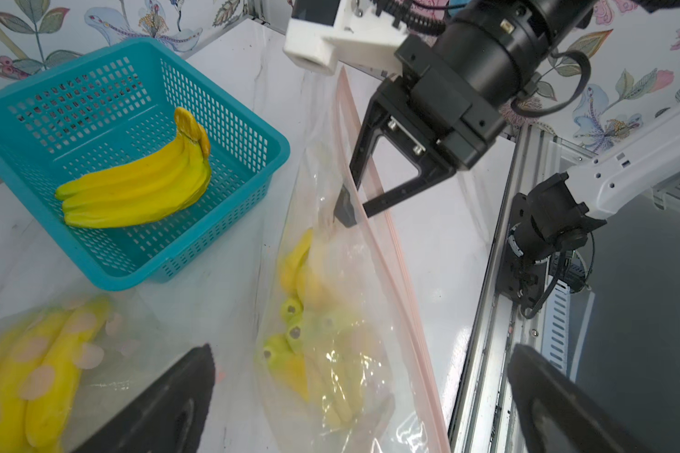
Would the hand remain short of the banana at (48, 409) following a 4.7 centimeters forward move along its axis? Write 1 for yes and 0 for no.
1
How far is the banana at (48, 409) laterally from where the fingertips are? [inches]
10.6 inches left
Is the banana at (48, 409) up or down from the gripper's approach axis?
down
